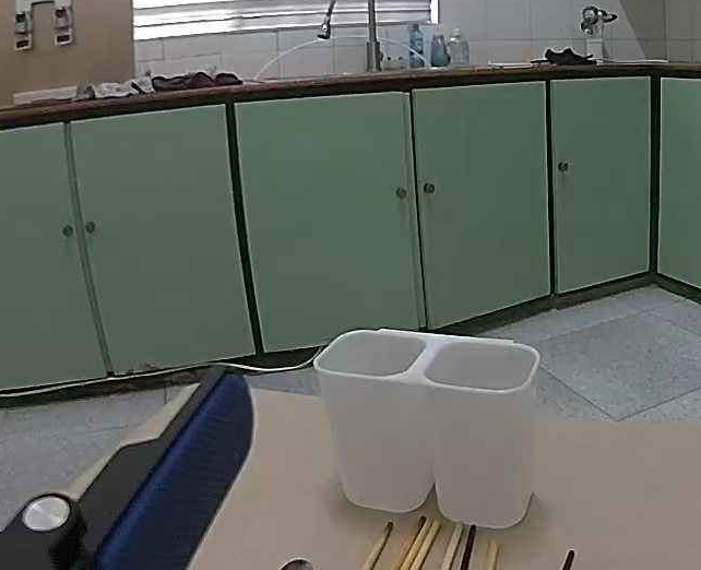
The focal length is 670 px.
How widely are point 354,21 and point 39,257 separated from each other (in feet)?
4.362

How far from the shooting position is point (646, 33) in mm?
2563

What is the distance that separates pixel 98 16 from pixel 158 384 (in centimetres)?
103.8

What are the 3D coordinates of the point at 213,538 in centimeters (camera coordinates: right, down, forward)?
(-11.2, 19.3, 48.1)

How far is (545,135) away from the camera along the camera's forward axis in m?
1.943

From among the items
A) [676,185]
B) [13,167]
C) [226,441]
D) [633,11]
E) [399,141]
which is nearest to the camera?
[226,441]

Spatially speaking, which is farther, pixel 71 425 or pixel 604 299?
pixel 604 299

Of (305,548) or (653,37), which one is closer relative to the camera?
(305,548)

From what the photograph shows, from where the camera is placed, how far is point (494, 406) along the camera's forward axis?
1.370 feet

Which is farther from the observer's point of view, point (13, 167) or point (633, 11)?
point (633, 11)

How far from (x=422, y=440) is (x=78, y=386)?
1.579 m

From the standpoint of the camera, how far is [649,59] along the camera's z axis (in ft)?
8.537

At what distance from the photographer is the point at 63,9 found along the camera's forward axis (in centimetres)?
169.1

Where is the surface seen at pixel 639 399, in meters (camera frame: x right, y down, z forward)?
(0.692, 0.299, 1.529)

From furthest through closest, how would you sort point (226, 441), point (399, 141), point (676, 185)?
point (676, 185)
point (399, 141)
point (226, 441)

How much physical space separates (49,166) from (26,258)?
0.819 feet

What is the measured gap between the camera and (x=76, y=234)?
167.3 cm

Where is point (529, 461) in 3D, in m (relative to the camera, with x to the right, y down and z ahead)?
(0.121, 0.128, 0.457)

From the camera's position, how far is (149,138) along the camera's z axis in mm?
1651

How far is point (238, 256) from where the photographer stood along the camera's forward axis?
1804 mm

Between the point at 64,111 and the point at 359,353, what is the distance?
1.385 meters

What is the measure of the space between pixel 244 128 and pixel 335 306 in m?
0.553

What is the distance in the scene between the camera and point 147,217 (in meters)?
1.711
